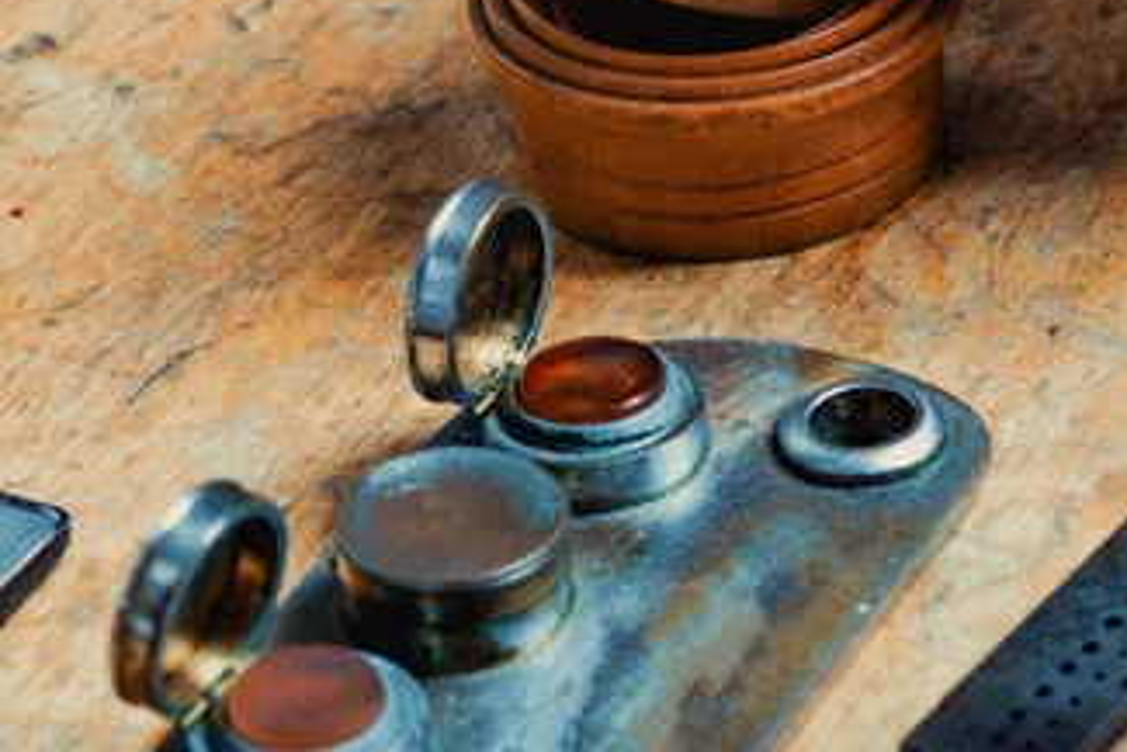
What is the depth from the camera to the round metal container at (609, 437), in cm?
55.3
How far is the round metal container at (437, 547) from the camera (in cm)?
53.0
